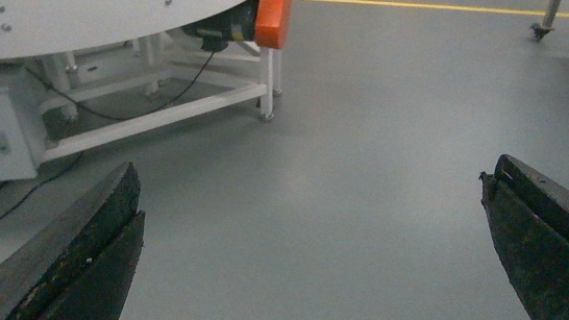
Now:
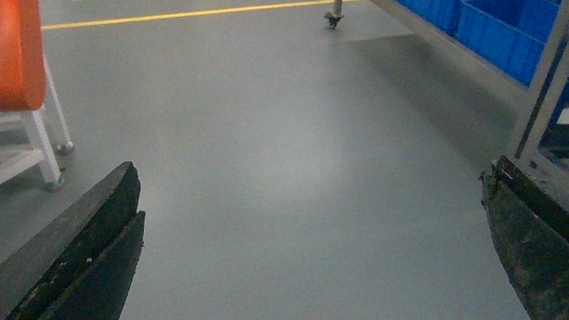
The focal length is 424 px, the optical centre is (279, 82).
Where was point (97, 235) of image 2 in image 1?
on the gripper
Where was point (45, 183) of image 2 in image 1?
[260, 114]
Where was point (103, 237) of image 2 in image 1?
on the gripper
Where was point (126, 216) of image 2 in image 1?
on the gripper
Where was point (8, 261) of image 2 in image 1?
on the gripper
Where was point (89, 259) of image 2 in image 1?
on the gripper
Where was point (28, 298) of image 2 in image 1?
on the gripper
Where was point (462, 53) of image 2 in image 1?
out of view
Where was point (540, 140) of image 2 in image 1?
out of view
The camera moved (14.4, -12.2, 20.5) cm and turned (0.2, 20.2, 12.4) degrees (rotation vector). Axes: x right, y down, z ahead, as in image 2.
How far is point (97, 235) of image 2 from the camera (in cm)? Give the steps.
Match in image 1: it moves with the camera, so can't triangulate
Estimated depth ~ 8.0 cm
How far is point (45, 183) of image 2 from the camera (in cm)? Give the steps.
Match in image 1: (260, 114)
Lens distortion: small
Without the rotation = (260, 114) rotated by (-0.2, -20.2, -12.4) degrees = (111, 139)
Parallax in x = 111 - 45 = 66 px
Pixels from centre = 111 - 279 = -168 px
Depth = (focal length * move right - pixels from centre * move ahead) / parallax = (424 * 14.4 - (-168) * 20.5) / 66 = (6105.6 - (-3444)) / 66 = 9549.6 / 66 = 144.7 cm
